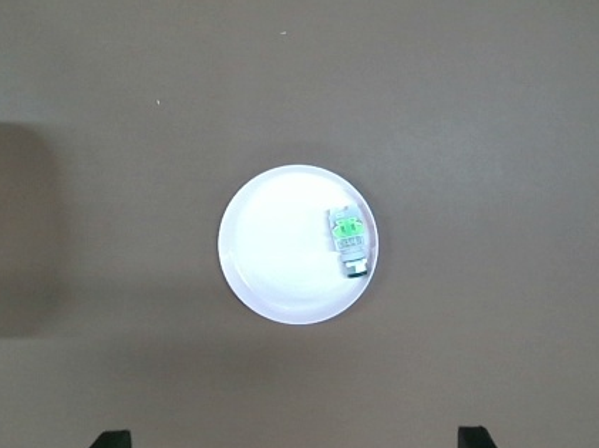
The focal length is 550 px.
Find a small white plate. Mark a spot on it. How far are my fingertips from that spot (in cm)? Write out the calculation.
Where the fingertips would meet: at (295, 438), depth ≈ 16.4 cm
Small white plate: at (276, 249), depth ≈ 64.6 cm
Ahead = object depth − fingertip depth = 64.6 − 16.4 = 48.2 cm
Right of the fingertips ≈ -5.4 cm
Down from the fingertips ≈ -4.7 cm
Total distance = √(ahead² + right² + down²) = √(48.2² + (-5.4)² + (-4.7)²) = 48.7 cm
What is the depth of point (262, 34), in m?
0.640
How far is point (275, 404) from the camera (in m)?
0.665
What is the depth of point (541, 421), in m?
0.664
